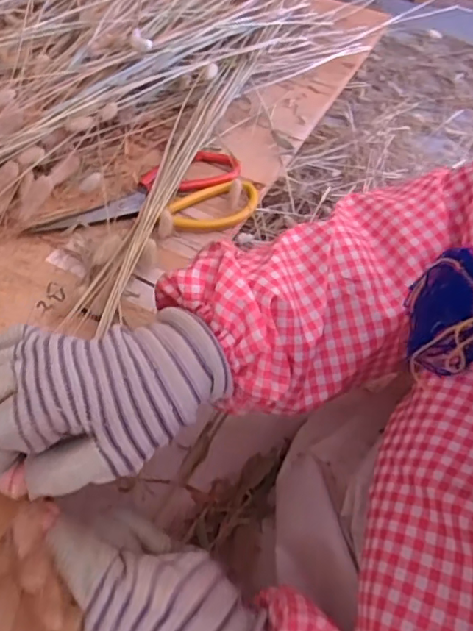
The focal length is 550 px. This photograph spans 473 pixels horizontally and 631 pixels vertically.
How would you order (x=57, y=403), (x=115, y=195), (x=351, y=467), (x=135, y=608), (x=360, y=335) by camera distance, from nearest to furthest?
(x=57, y=403)
(x=135, y=608)
(x=360, y=335)
(x=351, y=467)
(x=115, y=195)

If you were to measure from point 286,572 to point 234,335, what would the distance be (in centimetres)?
17.4

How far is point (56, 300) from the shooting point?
412mm

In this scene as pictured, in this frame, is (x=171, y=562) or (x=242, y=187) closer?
(x=171, y=562)

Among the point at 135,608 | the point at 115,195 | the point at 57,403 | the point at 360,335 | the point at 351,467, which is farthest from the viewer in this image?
the point at 115,195

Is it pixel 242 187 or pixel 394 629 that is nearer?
pixel 394 629

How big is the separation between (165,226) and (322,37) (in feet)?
1.231

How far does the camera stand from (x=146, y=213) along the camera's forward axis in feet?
1.443

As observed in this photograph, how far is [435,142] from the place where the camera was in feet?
4.752

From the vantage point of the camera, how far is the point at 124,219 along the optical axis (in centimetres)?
46.2

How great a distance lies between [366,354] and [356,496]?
12.0cm

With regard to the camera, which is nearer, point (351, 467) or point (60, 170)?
point (351, 467)

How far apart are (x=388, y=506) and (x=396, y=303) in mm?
104

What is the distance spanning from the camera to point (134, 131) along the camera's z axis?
0.518 m

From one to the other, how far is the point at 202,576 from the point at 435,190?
0.259 meters

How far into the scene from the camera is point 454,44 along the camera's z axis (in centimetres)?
187.8

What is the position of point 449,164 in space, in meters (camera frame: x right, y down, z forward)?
(0.531, -0.393, 1.411)

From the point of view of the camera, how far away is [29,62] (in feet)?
1.609

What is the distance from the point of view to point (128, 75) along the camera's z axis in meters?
0.489

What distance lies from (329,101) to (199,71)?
158mm

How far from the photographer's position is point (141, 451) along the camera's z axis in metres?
0.287

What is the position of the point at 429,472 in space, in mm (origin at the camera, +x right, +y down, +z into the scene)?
(89, 69, 296)

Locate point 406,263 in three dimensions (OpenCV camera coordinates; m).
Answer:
(0.099, -0.034, 0.340)
